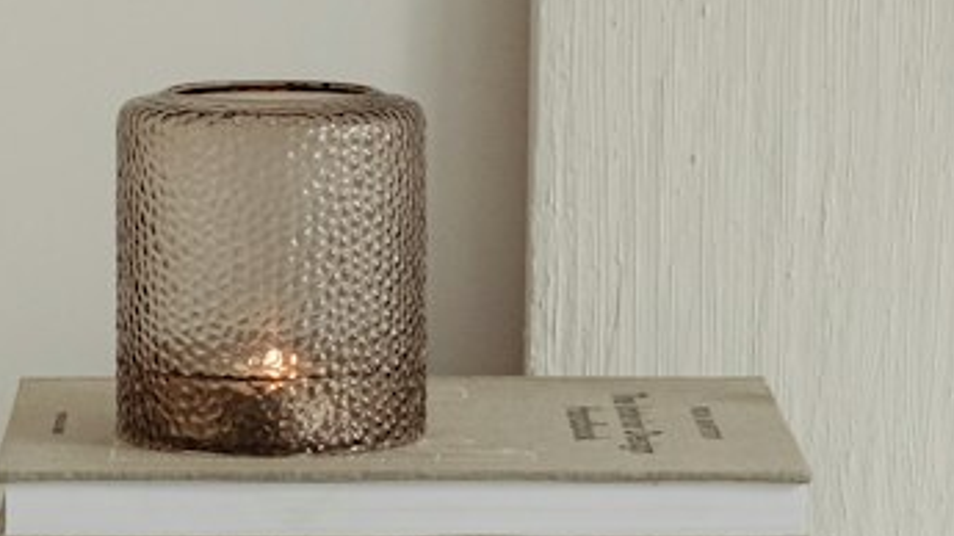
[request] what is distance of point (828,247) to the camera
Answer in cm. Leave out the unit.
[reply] 202
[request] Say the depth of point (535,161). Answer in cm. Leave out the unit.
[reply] 202
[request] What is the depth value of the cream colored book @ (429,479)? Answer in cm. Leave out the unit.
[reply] 179
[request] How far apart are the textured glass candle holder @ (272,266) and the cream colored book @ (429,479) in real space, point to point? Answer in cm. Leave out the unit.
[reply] 9
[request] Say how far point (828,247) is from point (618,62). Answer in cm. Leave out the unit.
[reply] 10
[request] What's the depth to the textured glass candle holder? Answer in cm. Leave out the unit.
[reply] 183
